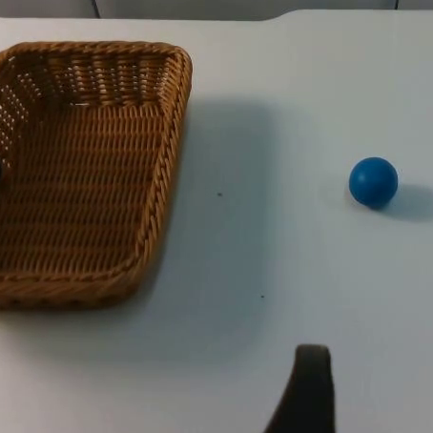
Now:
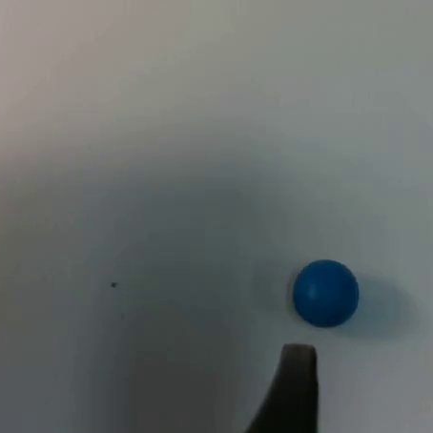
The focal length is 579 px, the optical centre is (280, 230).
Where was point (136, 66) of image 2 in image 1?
[231, 86]
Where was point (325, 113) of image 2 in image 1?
[364, 102]
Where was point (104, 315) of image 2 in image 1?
[213, 210]
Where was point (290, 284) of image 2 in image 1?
[348, 191]
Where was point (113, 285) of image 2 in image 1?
[218, 194]
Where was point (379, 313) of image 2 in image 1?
[417, 204]
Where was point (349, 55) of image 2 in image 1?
[378, 74]
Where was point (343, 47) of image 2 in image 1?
[373, 70]
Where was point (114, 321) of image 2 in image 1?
[221, 214]
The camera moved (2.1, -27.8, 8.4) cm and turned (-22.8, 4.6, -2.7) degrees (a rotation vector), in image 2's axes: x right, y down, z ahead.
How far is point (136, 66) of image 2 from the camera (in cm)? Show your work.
Same point in image 1: (231, 86)
Lens distortion: small
Without the rotation = (231, 86) rotated by (22.8, -4.6, 2.7) degrees = (182, -210)
Disparity in y = -210 - 66 = -276 px
Pixels from centre = -210 - 230 = -440 px
Depth = (focal length * move down - pixels from centre * move ahead) / disparity = (579 * (-27.8) - (-440) * 8.4) / (-276) = (-16096.2 - (-3696)) / (-276) = -12400.2 / (-276) = 44.9 cm
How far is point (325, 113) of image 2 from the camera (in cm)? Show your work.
Same point in image 1: (364, 102)
Lens distortion: small
Without the rotation = (364, 102) rotated by (22.8, -4.6, 2.7) degrees = (341, -172)
Disparity in y = -172 - 113 = -285 px
Pixels from centre = -172 - 230 = -402 px
Depth = (focal length * move down - pixels from centre * move ahead) / disparity = (579 * (-27.8) - (-402) * 8.4) / (-285) = (-16096.2 - (-3376.8)) / (-285) = -12719.4 / (-285) = 44.6 cm
